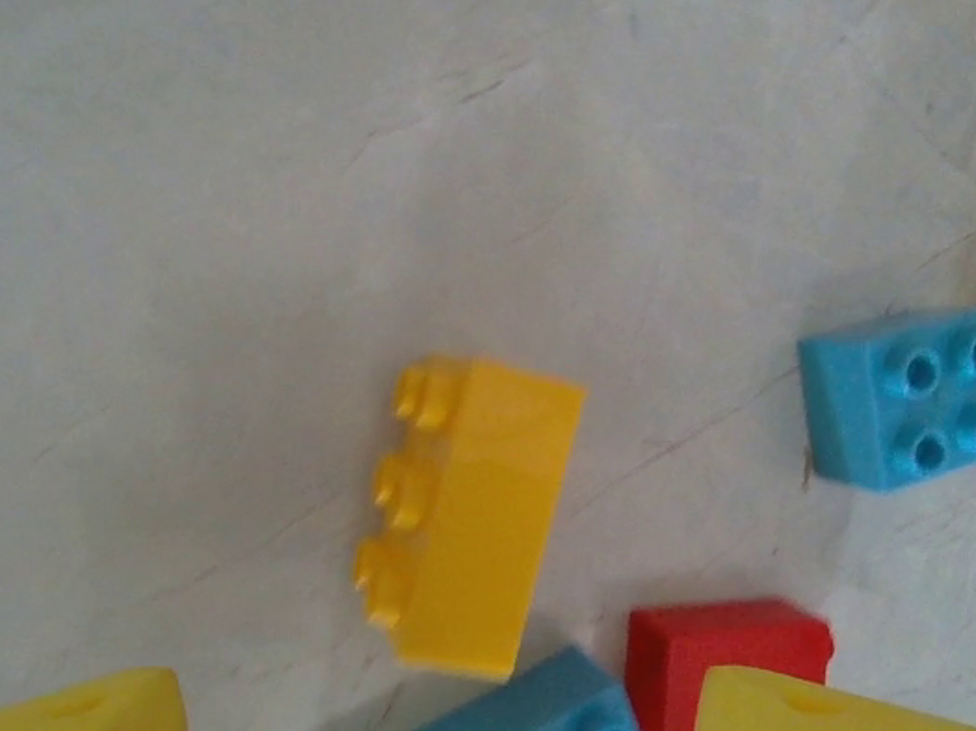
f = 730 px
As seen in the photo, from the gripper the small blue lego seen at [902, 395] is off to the right.
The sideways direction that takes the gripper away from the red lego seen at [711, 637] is left.
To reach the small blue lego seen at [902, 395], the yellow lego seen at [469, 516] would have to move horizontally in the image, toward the right.
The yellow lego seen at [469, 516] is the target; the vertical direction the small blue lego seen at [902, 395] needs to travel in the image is down.
